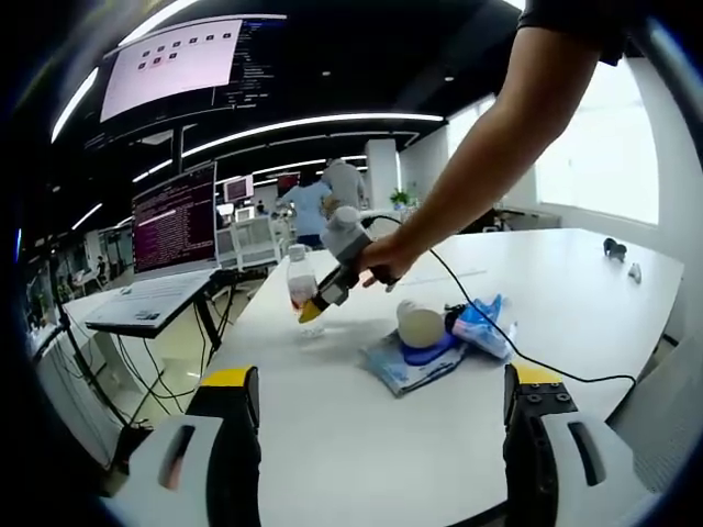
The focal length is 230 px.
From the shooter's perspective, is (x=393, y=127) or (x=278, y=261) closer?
(x=278, y=261)

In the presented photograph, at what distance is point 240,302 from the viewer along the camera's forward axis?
7.947 feet

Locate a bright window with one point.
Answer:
[603, 154]

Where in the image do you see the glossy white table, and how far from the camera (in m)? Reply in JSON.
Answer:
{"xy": [363, 438], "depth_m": 0.217}

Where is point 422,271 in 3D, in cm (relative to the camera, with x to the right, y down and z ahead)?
(15.5, 0.1, 74.7)

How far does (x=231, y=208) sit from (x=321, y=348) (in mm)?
3657

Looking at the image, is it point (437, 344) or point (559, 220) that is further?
point (559, 220)

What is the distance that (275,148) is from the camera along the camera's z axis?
512.0cm

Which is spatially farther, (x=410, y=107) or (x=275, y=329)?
(x=410, y=107)

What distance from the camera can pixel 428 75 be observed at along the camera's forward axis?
2.499 meters

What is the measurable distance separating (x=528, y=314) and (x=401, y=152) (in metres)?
6.937

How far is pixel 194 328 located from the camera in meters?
1.892

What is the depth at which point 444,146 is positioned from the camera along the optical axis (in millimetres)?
4347

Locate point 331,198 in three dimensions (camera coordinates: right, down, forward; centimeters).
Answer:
(-51.3, -86.4, 263.2)

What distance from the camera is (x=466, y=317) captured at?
38.1cm

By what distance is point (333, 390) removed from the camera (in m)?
0.298

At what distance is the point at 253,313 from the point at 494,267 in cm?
75.8

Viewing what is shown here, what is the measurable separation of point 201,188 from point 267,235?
7.122 ft

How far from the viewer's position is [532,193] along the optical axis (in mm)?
2409
